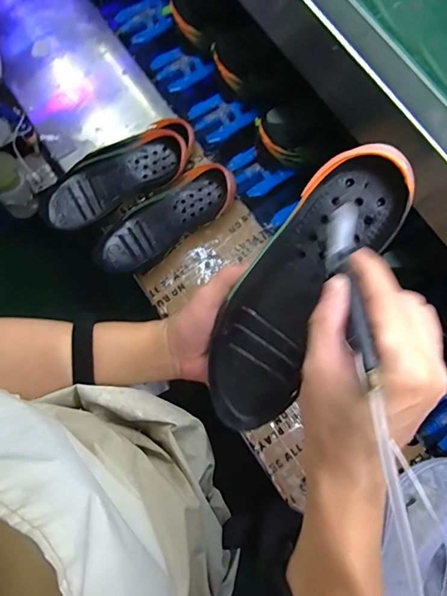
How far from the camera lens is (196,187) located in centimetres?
72.9

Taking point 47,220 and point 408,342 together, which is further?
point 47,220

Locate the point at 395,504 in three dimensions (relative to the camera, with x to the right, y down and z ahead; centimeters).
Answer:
(8.5, 10.2, 20.8)

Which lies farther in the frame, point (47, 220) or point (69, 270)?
point (69, 270)

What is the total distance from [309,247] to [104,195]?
46.6 cm

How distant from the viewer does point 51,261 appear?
58.04 inches

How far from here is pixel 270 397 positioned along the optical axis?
394 mm

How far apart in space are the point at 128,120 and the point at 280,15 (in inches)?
15.38

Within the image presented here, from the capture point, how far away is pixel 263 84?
0.798 meters

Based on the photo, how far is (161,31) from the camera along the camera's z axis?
90.5 centimetres

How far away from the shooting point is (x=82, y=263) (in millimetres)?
1470

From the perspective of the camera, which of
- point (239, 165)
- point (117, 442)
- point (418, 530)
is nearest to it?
point (117, 442)

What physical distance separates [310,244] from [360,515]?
21.6cm

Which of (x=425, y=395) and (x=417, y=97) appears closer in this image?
(x=425, y=395)

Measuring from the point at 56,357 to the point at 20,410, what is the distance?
0.454 feet

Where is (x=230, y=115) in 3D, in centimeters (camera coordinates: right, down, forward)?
(1.4, -37.3, 86.1)

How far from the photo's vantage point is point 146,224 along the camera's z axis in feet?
2.375

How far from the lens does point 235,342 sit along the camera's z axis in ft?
1.336

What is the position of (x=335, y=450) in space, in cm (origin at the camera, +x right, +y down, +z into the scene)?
(6.6, 9.0, 24.8)

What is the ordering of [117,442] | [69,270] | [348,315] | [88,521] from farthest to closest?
1. [69,270]
2. [117,442]
3. [348,315]
4. [88,521]

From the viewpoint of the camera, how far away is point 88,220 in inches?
27.89

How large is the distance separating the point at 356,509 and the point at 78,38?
0.987 metres

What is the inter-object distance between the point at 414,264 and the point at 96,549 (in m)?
0.612
